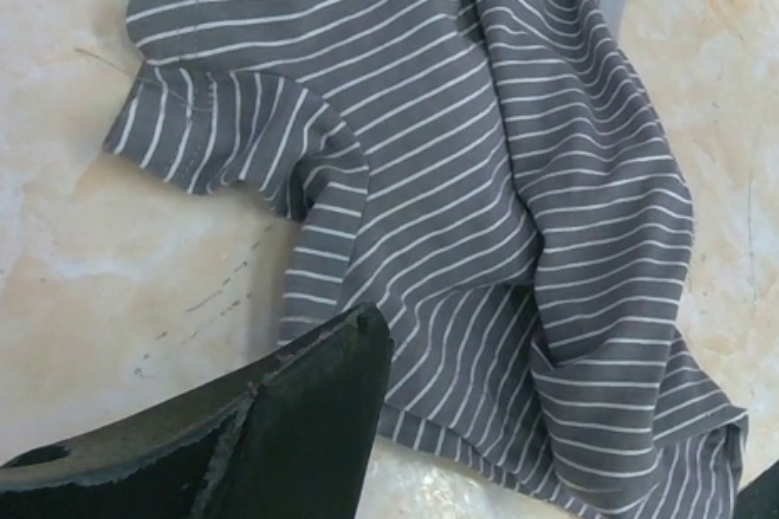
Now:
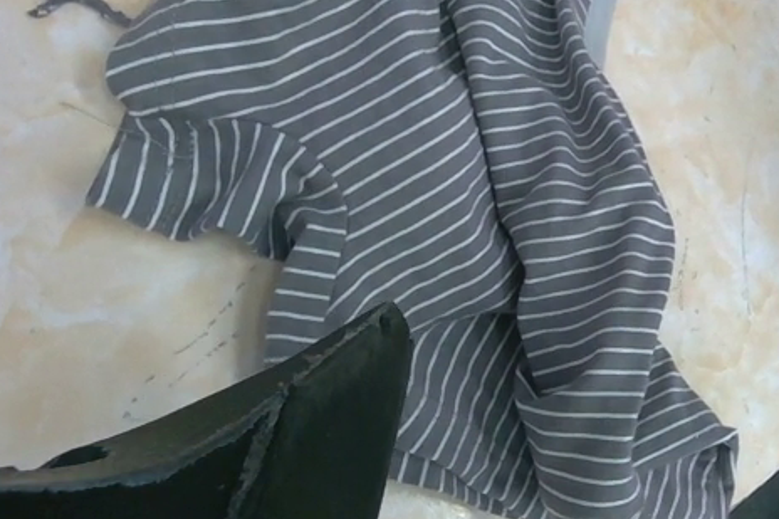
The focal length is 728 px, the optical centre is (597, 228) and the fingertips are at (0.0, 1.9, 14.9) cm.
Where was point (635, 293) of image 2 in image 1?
[656, 264]
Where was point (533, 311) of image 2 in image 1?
[550, 282]
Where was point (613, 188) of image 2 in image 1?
[634, 160]
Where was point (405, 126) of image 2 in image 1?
[427, 89]
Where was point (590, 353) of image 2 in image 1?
[611, 322]
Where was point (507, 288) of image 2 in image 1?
[525, 257]
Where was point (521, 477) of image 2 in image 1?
[534, 451]
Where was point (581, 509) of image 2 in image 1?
[600, 480]
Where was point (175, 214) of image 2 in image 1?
[194, 166]
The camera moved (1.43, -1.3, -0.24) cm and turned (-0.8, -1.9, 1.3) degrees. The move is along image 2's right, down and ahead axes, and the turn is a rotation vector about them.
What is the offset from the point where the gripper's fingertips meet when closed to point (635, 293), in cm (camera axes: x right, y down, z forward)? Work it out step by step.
In image 1: (656, 264)
Lens distortion: small
With the camera's turn undone = (656, 264) rotated by (0.8, 1.9, -1.3) degrees = (681, 252)
Disparity in x = 681 - 635 = 46 px
Pixels from centre = 681 - 597 = 84 px
Depth = (focal length * move right - pixels from centre * move ahead) / disparity = (728 * 1.43 - 84 * (-0.24)) / 46 = (1041.04 - (-20.16)) / 46 = 1061.2 / 46 = 23.1 cm
Right of the camera = (x - centre x) * depth / focal length = (635 - 597) * 23.1 / 728 = 1.2 cm
Down from the camera = (y - centre y) * depth / focal length = (293 - 228) * 23.1 / 728 = 2.1 cm
Offset = (right, down, depth) - fingertips = (1.2, 2.1, 23.1) - (0.0, 1.9, 14.9) = (1.2, 0.2, 8.2) cm
Would closing now pinch that exact spot? no
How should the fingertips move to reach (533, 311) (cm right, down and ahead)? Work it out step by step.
In image 1: (550, 282)
Lens distortion: small
With the camera's turn undone = (550, 282) rotated by (0.8, 1.9, -1.3) degrees = (575, 272)
Disparity in x = 575 - 533 = 42 px
Pixels from centre = 575 - 597 = -22 px
Depth = (focal length * move right - pixels from centre * move ahead) / disparity = (728 * 1.43 - (-22) * (-0.24)) / 42 = (1041.04 - 5.28) / 42 = 1035.76 / 42 = 24.7 cm
Right of the camera = (x - centre x) * depth / focal length = (533 - 597) * 24.7 / 728 = -2.2 cm
Down from the camera = (y - centre y) * depth / focal length = (311 - 228) * 24.7 / 728 = 2.8 cm
Offset = (right, down, depth) - fingertips = (-2.2, 2.8, 24.7) - (0.0, 1.9, 14.9) = (-2.2, 0.9, 9.8) cm
Would closing now pinch that exact spot? no
